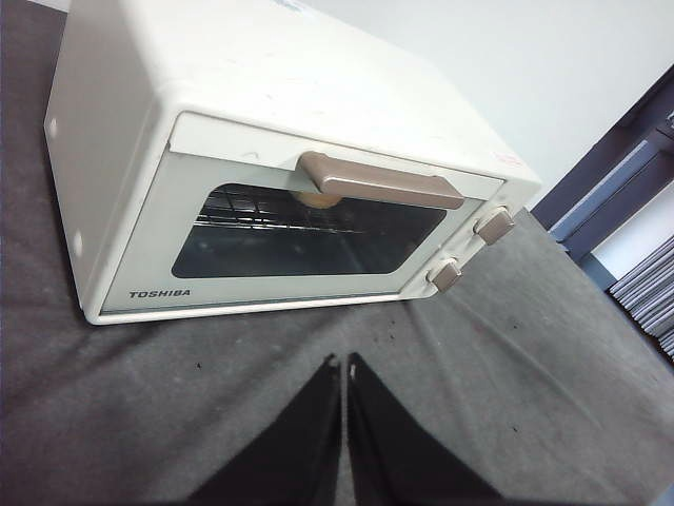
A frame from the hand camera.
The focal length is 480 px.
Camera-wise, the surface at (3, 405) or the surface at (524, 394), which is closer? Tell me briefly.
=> The surface at (3, 405), it seems.
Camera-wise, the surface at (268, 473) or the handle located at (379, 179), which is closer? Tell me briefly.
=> The surface at (268, 473), it seems.
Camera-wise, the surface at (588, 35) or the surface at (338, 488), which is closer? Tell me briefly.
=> The surface at (338, 488), it seems.
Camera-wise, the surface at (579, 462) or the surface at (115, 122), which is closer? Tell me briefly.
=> The surface at (115, 122), it seems.
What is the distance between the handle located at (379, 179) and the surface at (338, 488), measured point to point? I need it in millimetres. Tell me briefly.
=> Around 230 millimeters, point to point.
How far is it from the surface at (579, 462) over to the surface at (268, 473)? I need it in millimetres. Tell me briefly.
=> Approximately 579 millimeters.
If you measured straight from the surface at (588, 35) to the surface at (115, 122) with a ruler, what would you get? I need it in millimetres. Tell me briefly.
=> Straight line: 1257 millimeters.
